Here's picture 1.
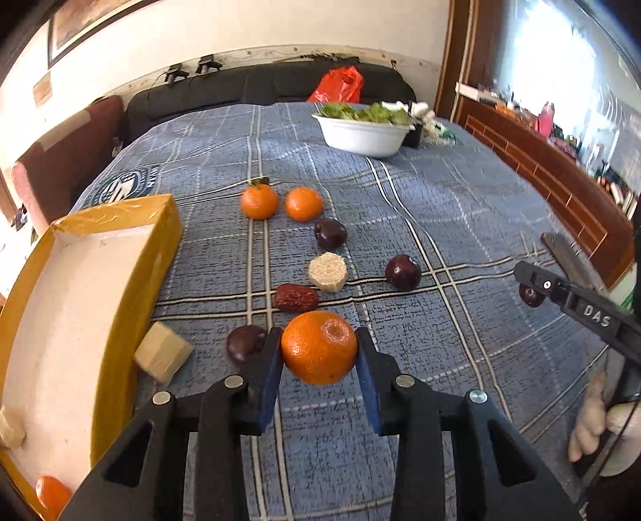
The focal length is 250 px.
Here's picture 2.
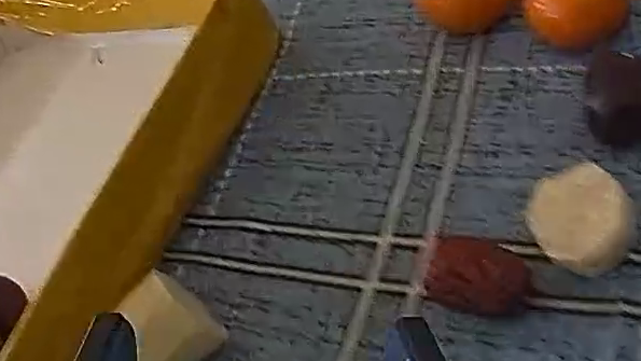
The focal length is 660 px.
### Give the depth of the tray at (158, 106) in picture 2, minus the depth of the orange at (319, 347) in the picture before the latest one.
13.4 centimeters.

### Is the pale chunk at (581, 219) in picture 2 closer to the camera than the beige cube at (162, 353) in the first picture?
No.

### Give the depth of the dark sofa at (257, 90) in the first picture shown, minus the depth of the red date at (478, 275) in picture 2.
92.8 centimeters.

